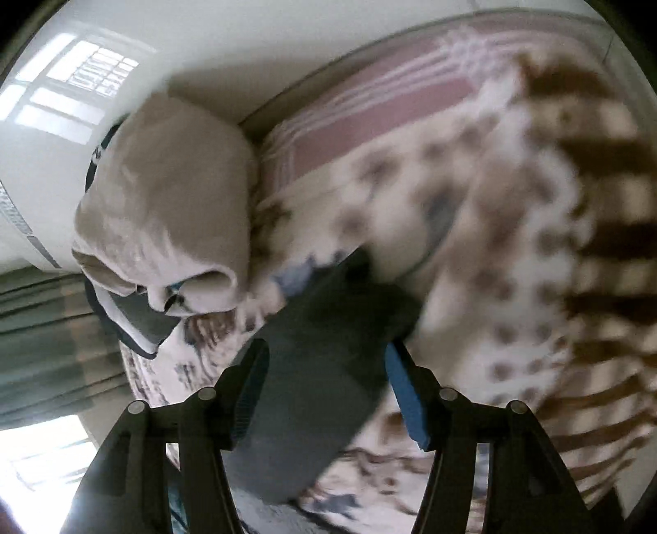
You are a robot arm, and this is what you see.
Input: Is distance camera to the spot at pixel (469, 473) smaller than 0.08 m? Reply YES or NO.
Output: YES
